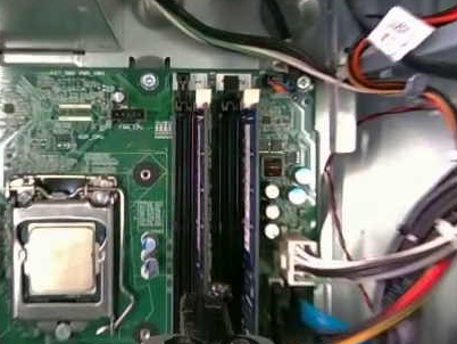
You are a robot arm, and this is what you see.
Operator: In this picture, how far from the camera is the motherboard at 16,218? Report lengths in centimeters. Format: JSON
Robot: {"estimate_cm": 20.4}
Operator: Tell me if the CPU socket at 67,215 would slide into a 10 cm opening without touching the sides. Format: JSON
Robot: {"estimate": true}
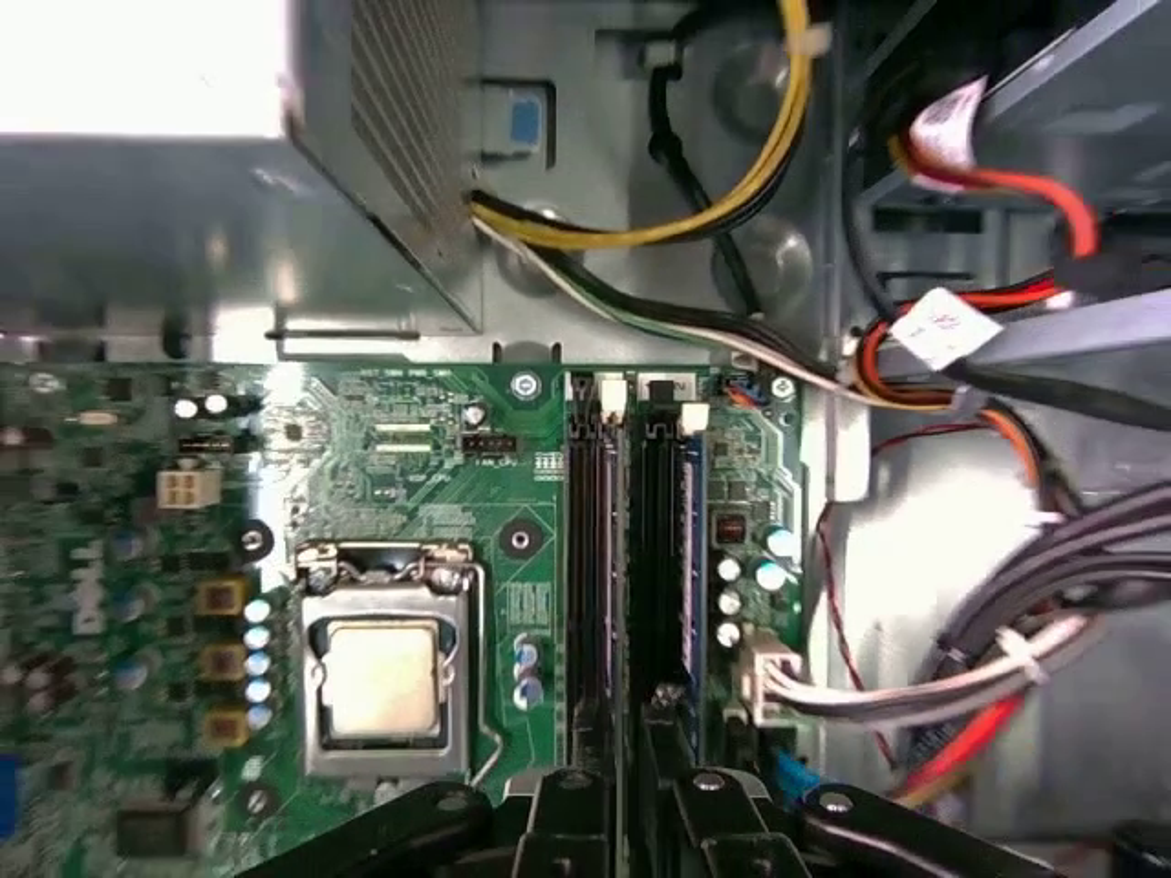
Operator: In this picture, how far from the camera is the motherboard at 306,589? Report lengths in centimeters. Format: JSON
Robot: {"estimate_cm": 20.1}
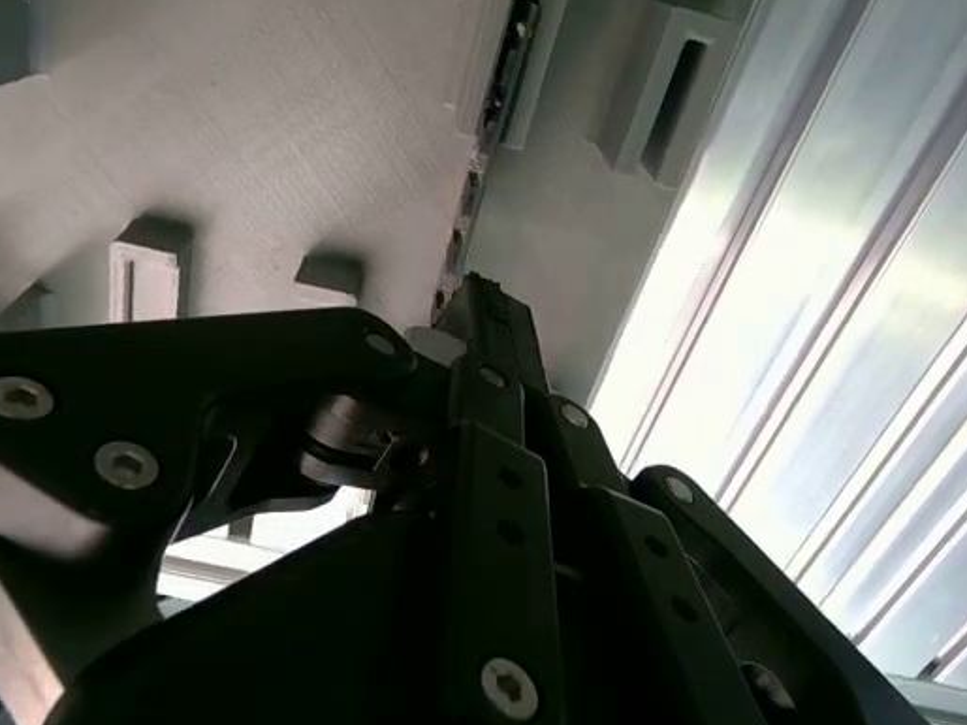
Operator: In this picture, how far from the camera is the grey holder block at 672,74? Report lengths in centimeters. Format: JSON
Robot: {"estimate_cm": 15.3}
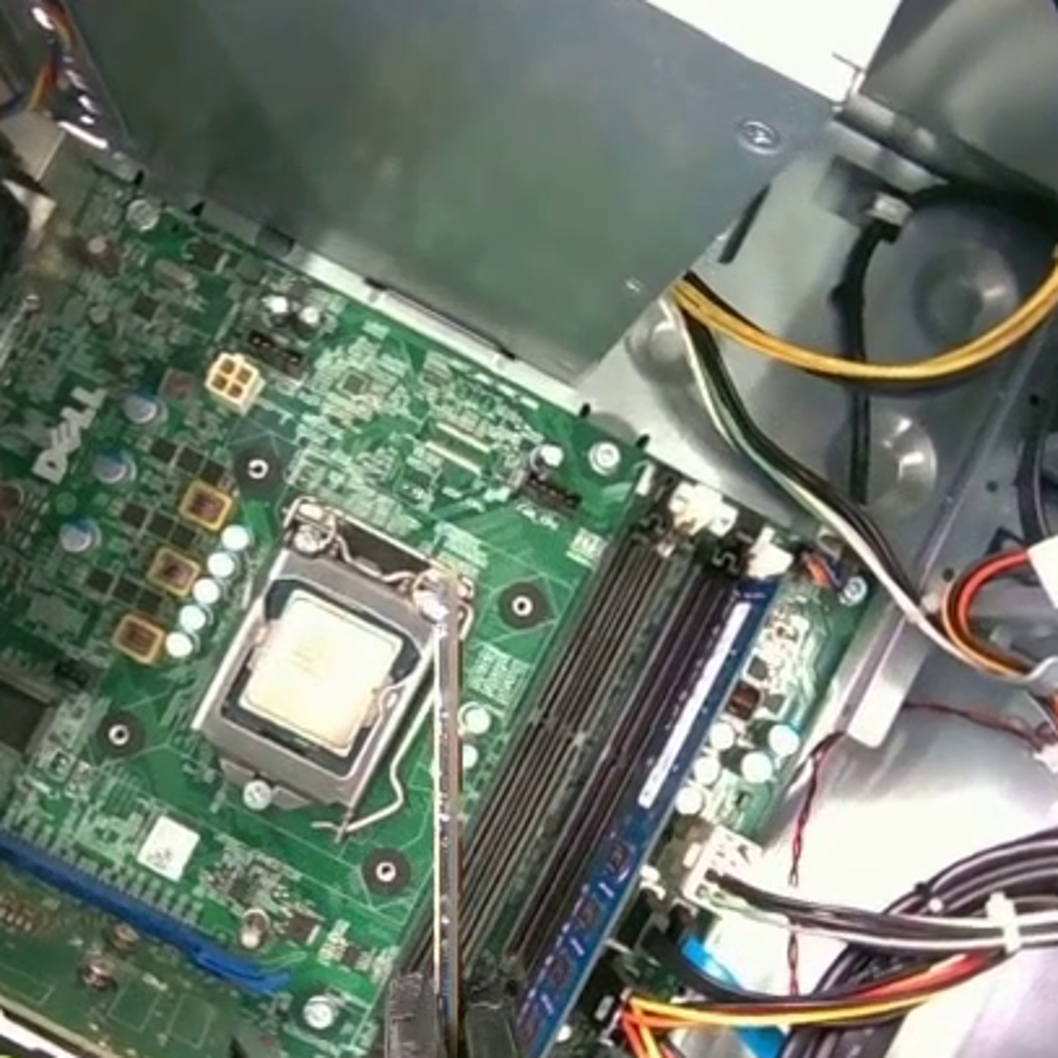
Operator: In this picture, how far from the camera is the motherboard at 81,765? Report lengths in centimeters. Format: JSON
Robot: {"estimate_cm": 25.8}
